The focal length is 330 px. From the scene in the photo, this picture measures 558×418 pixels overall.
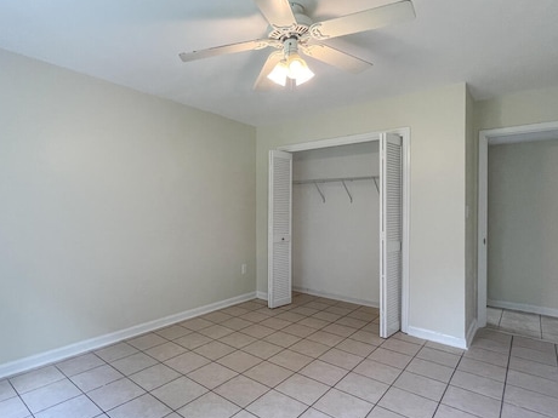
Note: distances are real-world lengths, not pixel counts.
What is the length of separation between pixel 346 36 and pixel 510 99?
7.43ft

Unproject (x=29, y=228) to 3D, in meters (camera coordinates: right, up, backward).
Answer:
(-2.02, -0.16, -2.45)

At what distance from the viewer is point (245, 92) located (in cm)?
329

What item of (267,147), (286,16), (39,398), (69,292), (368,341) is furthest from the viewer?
(267,147)

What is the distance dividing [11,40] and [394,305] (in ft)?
13.3

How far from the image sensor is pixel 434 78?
10.1 ft

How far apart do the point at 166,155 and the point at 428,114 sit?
2.73m

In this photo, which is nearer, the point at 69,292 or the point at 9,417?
the point at 9,417

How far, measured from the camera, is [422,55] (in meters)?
2.59

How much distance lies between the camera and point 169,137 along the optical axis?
3.52 metres

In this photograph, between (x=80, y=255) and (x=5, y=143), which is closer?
(x=5, y=143)

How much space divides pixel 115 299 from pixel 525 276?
481cm

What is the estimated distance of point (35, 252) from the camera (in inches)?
98.0

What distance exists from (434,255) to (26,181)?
3710 mm

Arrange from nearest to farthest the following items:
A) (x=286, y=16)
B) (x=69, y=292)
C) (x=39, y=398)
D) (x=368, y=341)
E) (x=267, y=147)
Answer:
(x=286, y=16), (x=39, y=398), (x=69, y=292), (x=368, y=341), (x=267, y=147)

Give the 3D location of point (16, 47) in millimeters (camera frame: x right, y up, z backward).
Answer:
(-1997, 1222, -2296)

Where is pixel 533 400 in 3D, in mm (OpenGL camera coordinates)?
(1699, -1299, -2373)

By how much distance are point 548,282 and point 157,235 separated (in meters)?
4.64

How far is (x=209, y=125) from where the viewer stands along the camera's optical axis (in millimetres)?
3990

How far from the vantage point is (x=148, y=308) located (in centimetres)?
332

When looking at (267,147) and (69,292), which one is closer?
(69,292)

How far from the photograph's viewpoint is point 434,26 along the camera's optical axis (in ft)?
7.19

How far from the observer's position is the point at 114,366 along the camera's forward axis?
2570mm
